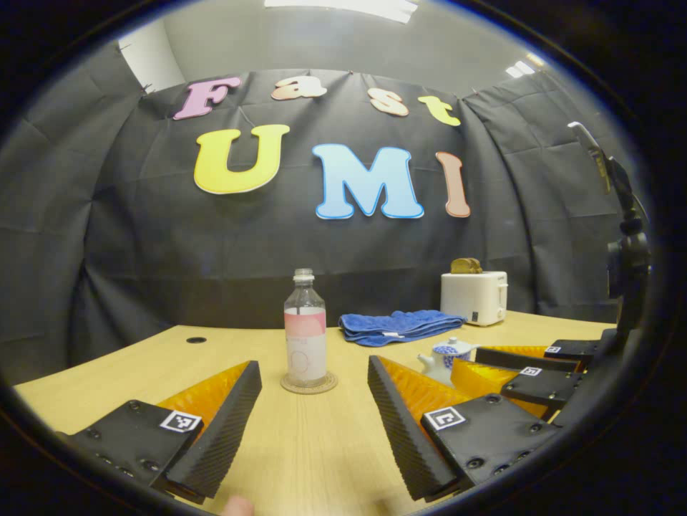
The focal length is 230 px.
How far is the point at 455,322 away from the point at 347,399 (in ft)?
1.60

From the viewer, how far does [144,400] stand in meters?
0.18

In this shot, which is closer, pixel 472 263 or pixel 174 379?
pixel 174 379

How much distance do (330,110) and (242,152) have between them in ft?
1.37

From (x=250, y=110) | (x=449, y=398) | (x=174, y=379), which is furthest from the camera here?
(x=250, y=110)

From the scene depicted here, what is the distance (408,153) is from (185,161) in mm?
862

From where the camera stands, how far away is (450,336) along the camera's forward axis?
55.0 cm

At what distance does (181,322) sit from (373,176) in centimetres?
86.2

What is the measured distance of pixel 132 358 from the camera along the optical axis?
0.30m

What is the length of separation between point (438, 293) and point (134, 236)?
112.4cm

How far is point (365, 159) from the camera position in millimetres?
756

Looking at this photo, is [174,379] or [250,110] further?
[250,110]

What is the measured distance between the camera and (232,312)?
623mm

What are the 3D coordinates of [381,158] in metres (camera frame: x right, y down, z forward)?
(0.152, -0.418, 0.773)

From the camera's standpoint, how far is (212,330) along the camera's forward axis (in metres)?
0.59

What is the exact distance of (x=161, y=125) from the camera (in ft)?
1.99

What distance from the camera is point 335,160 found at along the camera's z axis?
2.397ft

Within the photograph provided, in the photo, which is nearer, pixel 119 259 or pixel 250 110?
pixel 119 259

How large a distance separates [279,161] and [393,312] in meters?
0.69

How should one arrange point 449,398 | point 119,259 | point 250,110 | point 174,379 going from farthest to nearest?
point 250,110, point 119,259, point 174,379, point 449,398

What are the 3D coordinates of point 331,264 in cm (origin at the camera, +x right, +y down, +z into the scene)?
(-3.5, 2.4, 69.7)

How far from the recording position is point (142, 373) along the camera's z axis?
0.26 metres

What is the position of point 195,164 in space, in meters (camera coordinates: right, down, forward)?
(-0.516, -0.391, 0.630)
